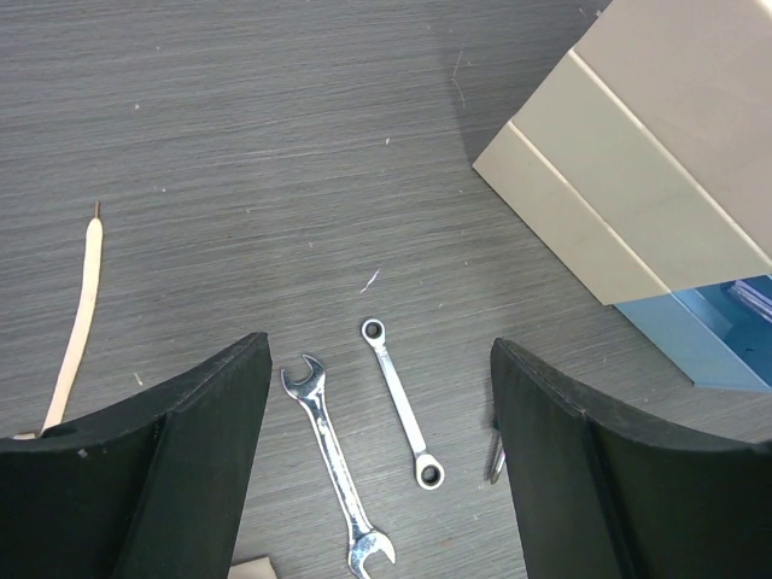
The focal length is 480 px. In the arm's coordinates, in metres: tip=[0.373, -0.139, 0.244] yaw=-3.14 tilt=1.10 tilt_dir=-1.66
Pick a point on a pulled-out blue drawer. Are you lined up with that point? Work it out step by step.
Pulled-out blue drawer: pixel (706, 332)
Where the gripper would land if it went straight down: (331, 372)
Error right in the picture: about 0.270 m
Error up in the picture: about 0.031 m
Picture right, in the arm's axes = (cos(yaw), sin(yaw)) = (cos(-3.14), sin(-3.14)) = (-1.000, -0.002)
Picture up, in the arm's axes = (-sin(yaw), cos(yaw)) = (0.002, -1.000)
Move = error right * picture right + error up * picture up = 0.270 * (-1.000, -0.002) + 0.031 * (0.002, -1.000) = (-0.270, -0.032) m
Goal = tip + move = (0.373, -0.139) + (-0.270, -0.032) = (0.103, -0.171) m
Distance to move = sqrt((-0.270)^2 + (-0.032)^2) = 0.272 m
Lined up (within 0.02 m)? 0.272 >= 0.02, so no
